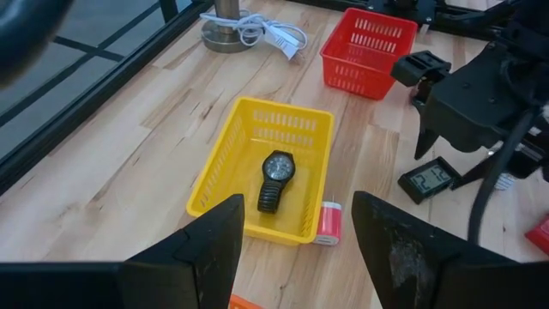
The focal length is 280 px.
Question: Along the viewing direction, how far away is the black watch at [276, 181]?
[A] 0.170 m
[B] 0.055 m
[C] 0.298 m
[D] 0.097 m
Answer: C

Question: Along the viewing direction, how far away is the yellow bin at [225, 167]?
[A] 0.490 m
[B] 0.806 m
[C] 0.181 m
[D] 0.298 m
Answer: D

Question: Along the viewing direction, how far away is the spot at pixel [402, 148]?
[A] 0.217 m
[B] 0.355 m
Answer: B

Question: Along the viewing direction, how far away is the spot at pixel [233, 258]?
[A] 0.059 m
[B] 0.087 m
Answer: B

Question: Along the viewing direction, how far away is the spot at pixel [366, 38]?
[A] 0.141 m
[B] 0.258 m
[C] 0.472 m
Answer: C

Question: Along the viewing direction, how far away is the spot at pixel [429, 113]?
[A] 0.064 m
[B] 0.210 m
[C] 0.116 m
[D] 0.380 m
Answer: B

